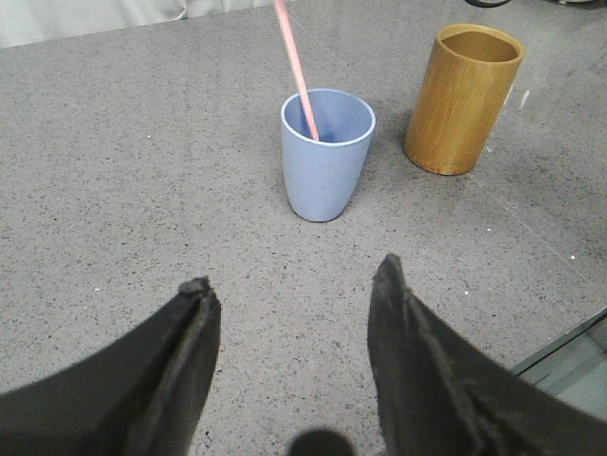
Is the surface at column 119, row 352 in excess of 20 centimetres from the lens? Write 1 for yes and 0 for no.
0
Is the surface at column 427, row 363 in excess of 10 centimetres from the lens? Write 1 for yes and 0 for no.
0
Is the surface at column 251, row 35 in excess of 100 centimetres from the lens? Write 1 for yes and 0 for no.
0
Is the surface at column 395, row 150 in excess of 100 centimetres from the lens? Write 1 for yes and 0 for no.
0
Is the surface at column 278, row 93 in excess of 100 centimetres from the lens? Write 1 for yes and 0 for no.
0
